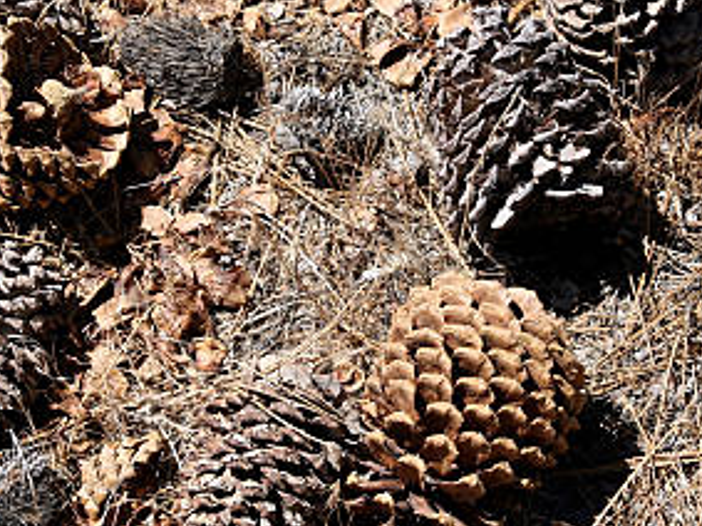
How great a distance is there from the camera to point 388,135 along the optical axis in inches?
112

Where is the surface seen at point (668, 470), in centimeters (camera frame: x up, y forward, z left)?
(-38, 234, -58)

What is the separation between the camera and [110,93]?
2.88m

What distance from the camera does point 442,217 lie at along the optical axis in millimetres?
2697

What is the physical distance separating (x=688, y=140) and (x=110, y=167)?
49.0 inches

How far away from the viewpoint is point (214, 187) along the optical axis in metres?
2.87

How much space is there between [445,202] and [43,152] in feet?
2.88

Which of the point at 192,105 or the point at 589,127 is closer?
the point at 589,127

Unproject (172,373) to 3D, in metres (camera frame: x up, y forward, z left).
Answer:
(-0.23, 2.64, 0.38)

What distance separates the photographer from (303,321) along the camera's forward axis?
8.70 feet

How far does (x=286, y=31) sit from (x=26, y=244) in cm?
81

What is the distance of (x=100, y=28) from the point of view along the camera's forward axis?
315 centimetres

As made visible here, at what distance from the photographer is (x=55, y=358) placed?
2.67 m

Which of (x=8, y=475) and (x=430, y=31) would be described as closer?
(x=8, y=475)

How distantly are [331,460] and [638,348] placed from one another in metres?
0.65

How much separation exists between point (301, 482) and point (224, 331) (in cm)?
49

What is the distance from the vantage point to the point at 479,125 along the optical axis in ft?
8.14

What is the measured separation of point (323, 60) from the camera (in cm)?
295

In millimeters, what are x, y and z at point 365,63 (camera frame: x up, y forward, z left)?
(461, 2942, -33)

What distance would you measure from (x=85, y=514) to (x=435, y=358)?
0.80 meters
